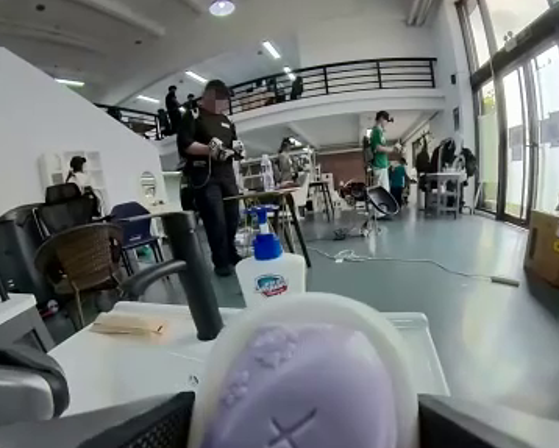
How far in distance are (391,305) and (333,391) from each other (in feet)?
4.239

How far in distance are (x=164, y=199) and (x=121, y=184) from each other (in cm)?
113.4

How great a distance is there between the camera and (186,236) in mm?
287

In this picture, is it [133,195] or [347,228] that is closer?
[347,228]

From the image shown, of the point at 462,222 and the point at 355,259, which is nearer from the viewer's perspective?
the point at 355,259

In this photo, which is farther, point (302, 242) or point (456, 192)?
point (456, 192)

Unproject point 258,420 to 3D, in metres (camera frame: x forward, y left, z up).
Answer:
(0.061, 0.009, -0.064)

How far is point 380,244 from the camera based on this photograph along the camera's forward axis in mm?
2289

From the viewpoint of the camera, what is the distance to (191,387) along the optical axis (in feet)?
0.850

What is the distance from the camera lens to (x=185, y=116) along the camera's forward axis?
1942 mm

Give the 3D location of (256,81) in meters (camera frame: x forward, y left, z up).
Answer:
(6.079, 0.636, 3.754)

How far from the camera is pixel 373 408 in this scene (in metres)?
0.058

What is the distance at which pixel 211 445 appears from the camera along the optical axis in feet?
0.204

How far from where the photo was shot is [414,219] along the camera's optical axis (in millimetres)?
3376

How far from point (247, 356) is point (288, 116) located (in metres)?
6.135

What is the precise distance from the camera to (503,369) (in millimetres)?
537

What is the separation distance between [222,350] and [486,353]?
1104mm

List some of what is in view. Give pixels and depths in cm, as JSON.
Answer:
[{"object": "stiff white dish", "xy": [408, 394], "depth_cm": 6.3}]
